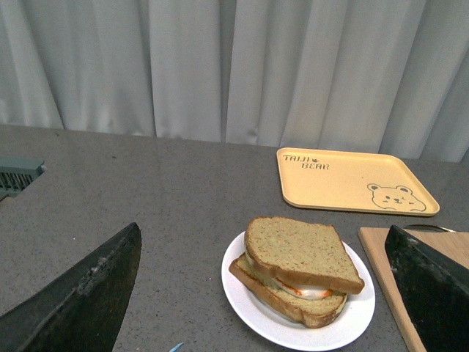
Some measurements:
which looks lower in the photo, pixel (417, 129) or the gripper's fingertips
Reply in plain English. In the photo, the gripper's fingertips appear lower than pixel (417, 129).
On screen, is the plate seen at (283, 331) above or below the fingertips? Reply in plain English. The plate seen at (283, 331) appears below the fingertips in the picture.
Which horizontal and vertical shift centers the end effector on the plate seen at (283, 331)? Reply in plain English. Needs 4.5 cm to the right and 24.0 cm down to point at the plate seen at (283, 331).
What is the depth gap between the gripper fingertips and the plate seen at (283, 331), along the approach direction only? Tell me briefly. It's 11.7 cm.
